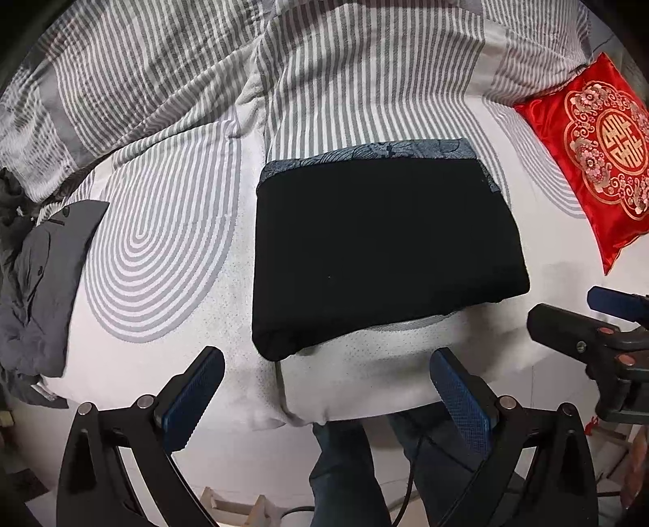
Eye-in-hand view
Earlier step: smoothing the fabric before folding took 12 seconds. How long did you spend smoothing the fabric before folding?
I spent 12 seconds smoothing the fabric.
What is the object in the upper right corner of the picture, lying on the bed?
It is a shiny red cushion with a round gold decoration.
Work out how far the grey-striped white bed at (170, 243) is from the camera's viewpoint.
28.2 cm
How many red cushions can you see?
Just one
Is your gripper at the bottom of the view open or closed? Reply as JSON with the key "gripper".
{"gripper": "open"}
